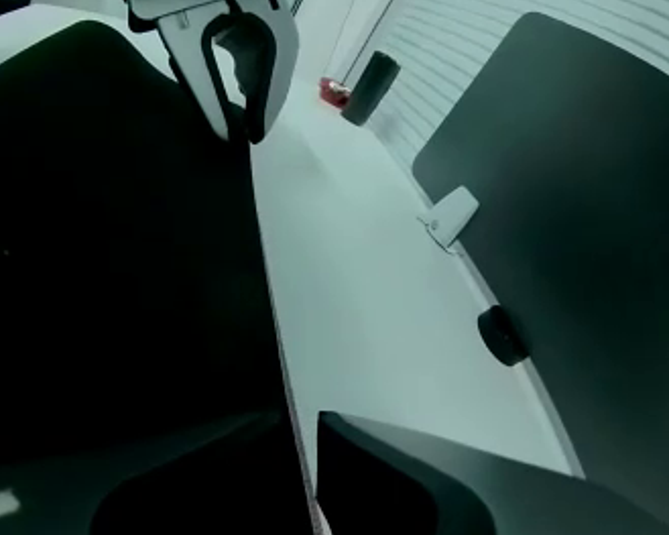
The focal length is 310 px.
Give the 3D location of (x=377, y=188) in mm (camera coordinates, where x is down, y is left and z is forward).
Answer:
(-88, -48, 336)

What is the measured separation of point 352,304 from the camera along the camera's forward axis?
0.190 m

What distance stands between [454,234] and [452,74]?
0.247 metres

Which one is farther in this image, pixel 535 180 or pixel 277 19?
pixel 535 180

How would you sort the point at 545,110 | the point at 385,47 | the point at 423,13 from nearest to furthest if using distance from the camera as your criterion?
the point at 545,110, the point at 423,13, the point at 385,47

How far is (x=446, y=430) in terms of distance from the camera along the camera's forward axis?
16.0 centimetres

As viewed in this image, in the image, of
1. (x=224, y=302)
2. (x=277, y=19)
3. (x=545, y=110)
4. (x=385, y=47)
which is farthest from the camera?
(x=385, y=47)

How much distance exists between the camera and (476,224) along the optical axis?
0.972 ft

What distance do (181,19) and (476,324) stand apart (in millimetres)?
320

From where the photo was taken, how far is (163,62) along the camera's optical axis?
1.014 feet

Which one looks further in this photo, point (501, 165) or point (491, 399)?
point (501, 165)

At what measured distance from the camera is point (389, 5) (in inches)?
20.07

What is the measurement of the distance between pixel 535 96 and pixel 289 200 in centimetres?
25.2

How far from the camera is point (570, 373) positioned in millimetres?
203

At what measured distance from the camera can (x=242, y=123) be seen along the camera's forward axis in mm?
208

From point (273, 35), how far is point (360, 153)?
8.63 inches

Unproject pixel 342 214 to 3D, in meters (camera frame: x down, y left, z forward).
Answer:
(-0.045, -0.007, 0.258)

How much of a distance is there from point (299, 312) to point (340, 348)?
2.9 cm

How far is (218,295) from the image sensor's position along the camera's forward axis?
0.136m

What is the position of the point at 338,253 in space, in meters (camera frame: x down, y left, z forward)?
(-0.010, -0.003, 0.217)

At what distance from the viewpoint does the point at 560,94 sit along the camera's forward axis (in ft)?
0.736

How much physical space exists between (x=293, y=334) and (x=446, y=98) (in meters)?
0.395
